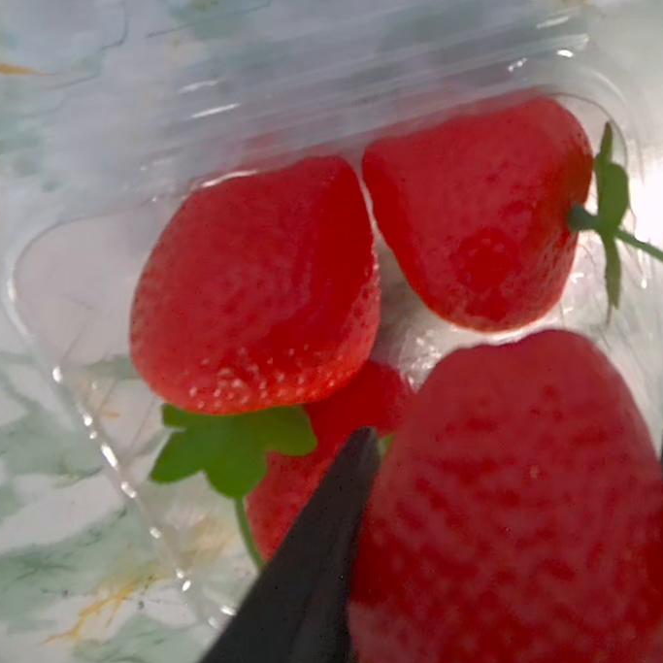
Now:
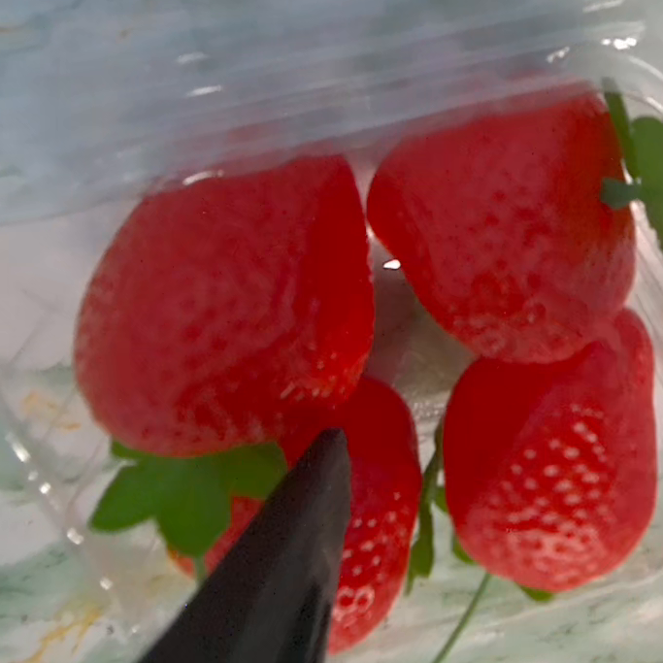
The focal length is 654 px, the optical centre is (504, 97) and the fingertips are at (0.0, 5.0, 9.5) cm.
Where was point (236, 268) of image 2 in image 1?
[262, 254]
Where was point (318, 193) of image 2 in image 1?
[325, 189]
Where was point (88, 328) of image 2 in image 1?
[142, 312]
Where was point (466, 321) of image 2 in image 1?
[450, 298]
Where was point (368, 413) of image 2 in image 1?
[367, 389]
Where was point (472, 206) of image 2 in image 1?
[452, 195]
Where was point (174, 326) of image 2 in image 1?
[214, 304]
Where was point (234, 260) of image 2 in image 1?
[260, 248]
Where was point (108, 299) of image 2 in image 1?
[158, 286]
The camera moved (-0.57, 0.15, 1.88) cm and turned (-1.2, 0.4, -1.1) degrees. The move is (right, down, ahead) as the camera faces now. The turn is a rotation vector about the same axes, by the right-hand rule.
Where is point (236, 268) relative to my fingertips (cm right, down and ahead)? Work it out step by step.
Match in image 1: (262, 254)
Lens distortion: small, but non-square pixels can throw off triangulation
Depth by eye ≈ 9.0 cm
Right of the camera = (x − centre x) × depth / focal length = (236 − 504) × 9.0 / 654 = -3.7 cm
Down from the camera = (y − centre y) × depth / focal length = (268 − 97) × 9.0 / 654 = 2.4 cm
From the fingertips = (right, down, depth) − fingertips = (-3.7, 2.4, 9.0) − (0.0, 5.0, 9.5) = (-3.7, -2.6, -0.5) cm
If I closed now, would that point be between the fingertips? no
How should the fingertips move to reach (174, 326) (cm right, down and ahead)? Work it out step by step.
Match in image 1: (214, 304)
Lens distortion: small, but non-square pixels can throw off triangulation
Depth by eye ≈ 8.8 cm
Right of the camera ≈ -4.5 cm
Down from the camera ≈ 2.9 cm
From the fingertips = (right, down, depth) − fingertips = (-4.5, 2.9, 8.8) − (0.0, 5.0, 9.5) = (-4.5, -2.1, -0.7) cm
If I closed now, would that point be between the fingertips? no
